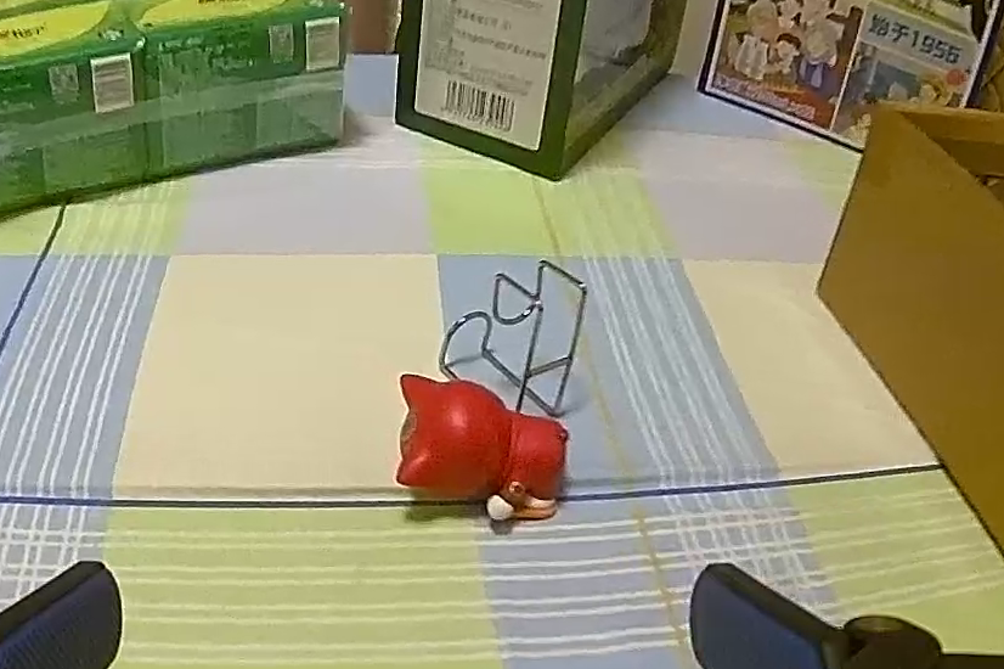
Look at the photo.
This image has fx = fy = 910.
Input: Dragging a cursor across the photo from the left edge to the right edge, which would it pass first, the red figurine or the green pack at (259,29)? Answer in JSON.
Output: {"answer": "the green pack"}
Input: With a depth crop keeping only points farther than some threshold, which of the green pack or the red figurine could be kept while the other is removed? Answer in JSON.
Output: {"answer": "the green pack"}
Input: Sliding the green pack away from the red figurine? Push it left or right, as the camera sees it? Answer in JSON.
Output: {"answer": "left"}
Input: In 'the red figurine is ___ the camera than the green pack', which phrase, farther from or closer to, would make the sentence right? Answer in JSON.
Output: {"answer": "closer to"}
